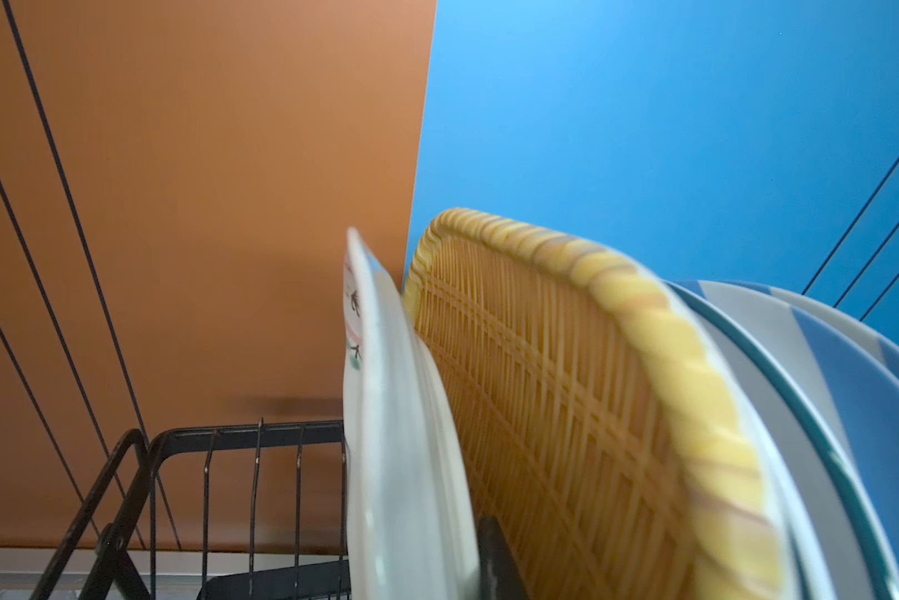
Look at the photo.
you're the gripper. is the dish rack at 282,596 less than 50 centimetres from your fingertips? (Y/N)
Y
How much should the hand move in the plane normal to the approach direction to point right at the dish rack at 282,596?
15.4 centimetres to the left / 26.7 centimetres down
